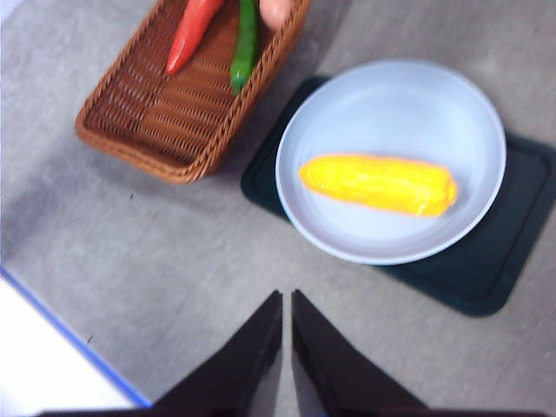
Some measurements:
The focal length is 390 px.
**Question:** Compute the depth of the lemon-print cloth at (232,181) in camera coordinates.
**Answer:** I can't answer that: there isn't a lemon-print cloth in the photo.

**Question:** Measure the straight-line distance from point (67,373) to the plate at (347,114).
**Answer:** Looks like 15.3 in.

